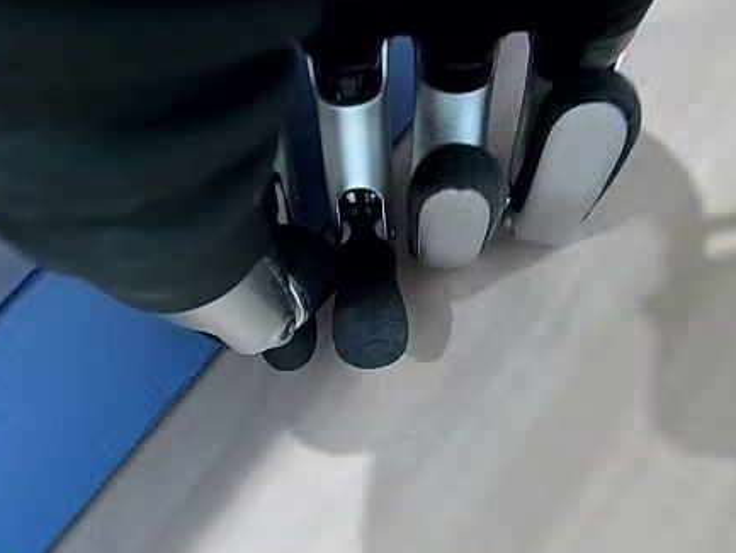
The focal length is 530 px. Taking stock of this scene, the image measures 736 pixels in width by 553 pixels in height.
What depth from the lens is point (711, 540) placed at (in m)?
0.093

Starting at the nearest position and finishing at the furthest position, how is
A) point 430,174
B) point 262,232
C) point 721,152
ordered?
point 262,232 < point 430,174 < point 721,152

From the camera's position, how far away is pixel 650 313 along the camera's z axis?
0.121 metres

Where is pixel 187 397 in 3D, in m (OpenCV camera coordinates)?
(-0.057, 0.038, 0.165)

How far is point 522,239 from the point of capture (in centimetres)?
13.9

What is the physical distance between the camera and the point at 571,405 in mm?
117

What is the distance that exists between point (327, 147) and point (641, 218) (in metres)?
0.077

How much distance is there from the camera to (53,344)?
4.74 inches

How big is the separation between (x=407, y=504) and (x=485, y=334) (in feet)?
0.149

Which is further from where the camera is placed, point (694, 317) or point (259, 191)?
point (694, 317)

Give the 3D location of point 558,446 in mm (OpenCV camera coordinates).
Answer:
(40, 36, 113)

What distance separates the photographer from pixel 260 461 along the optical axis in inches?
5.55

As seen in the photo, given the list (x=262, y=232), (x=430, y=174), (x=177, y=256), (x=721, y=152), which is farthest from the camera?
(x=721, y=152)

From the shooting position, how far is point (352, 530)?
4.80 inches

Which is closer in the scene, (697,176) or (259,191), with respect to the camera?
(259,191)

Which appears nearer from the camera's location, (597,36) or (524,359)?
(597,36)

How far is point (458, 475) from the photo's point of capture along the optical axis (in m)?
0.119

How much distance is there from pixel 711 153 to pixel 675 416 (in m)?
0.068

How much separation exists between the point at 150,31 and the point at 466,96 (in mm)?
84

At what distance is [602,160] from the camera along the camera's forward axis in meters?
0.117

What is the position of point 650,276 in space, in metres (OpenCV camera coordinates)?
(0.064, 0.000, 0.126)

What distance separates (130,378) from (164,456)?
0.032 meters

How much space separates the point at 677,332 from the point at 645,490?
3.4 cm
